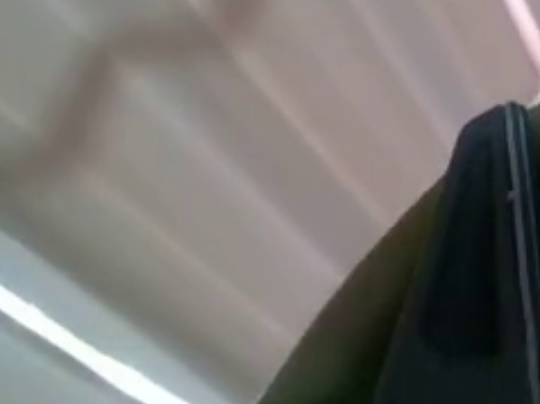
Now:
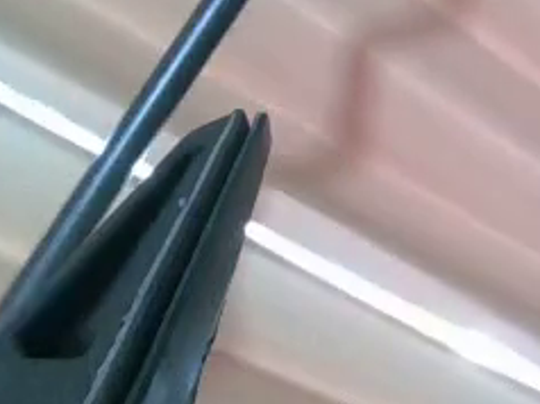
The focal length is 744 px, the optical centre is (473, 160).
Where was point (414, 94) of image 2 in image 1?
[152, 112]
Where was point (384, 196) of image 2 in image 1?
[87, 211]
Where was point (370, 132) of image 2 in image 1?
[89, 139]
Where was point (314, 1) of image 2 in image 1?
out of view
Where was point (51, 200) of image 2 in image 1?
out of view
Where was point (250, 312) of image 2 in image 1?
out of view
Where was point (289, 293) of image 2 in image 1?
out of view
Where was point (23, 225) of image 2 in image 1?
out of view
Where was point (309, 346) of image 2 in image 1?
out of view
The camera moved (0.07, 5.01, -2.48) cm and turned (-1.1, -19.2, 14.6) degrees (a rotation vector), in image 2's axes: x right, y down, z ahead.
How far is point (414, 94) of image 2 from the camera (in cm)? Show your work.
Same point in image 1: (152, 112)
Lens distortion: small
With the camera's turn undone = (152, 112) rotated by (1.1, 19.2, -14.6) degrees = (413, 148)
Disparity in y = 148 − 94 = 54 px
Pixels from centre = 148 − 160 = -12 px
Depth = (focal length × move down − pixels from centre × move ahead) / disparity = (744 × 5.01 − (-12) × (-2.48)) / 54 = (3727.44 − 29.76) / 54 = 3697.68 / 54 = 68.5 cm
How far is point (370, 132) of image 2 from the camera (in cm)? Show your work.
Same point in image 1: (89, 139)
Lens distortion: small
With the camera's turn undone = (89, 139) rotated by (1.1, 19.2, -14.6) degrees = (369, 185)
Disparity in y = 185 − 132 = 53 px
Pixels from centre = 185 − 160 = 25 px
Depth = (focal length × move down − pixels from centre × move ahead) / disparity = (744 × 5.01 − 25 × (-2.48)) / 53 = (3727.44 − (-62)) / 53 = 3789.44 / 53 = 71.5 cm
